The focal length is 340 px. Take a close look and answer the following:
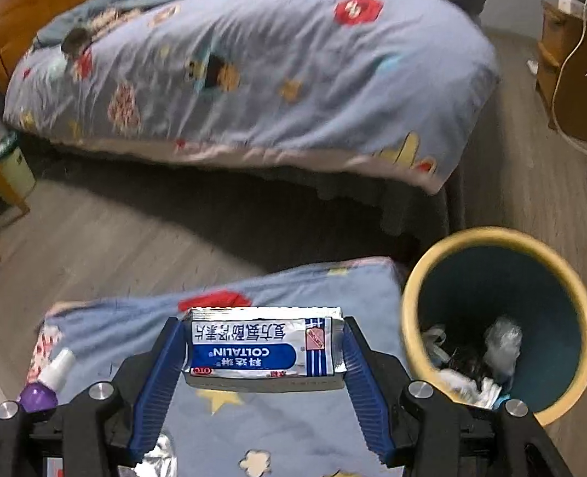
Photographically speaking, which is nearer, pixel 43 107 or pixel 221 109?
pixel 221 109

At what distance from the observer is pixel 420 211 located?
1.853 ft

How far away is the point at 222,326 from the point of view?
115 mm

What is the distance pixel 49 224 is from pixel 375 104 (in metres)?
1.185

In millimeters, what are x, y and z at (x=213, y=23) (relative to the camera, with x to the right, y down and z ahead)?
(-149, -433, 562)

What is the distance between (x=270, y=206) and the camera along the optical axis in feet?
2.899

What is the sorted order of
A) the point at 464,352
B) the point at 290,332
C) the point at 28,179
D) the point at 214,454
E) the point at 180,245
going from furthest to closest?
the point at 28,179
the point at 180,245
the point at 464,352
the point at 214,454
the point at 290,332

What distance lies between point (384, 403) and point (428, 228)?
56.1cm

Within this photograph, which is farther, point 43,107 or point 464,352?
point 43,107

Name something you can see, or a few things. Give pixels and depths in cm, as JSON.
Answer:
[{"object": "purple bottle", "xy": [44, 388], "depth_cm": 18.2}, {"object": "silver foil blister sheet", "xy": [154, 467], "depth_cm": 27.4}, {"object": "blue cartoon quilt", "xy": [266, 62], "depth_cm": 52.8}, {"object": "light blue cartoon-print blanket", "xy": [299, 440], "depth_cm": 29.1}]

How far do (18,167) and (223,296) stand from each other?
4.668 ft

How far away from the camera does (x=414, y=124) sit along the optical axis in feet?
1.188

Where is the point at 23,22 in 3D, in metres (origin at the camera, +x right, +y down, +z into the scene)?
(-1.468, -1.244, 1.126)

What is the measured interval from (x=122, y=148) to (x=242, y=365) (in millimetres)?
944

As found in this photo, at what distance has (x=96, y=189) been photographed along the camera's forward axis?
110.1 centimetres

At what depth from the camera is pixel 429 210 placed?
554 mm

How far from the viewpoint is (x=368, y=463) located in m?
0.263

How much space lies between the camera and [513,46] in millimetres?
1846
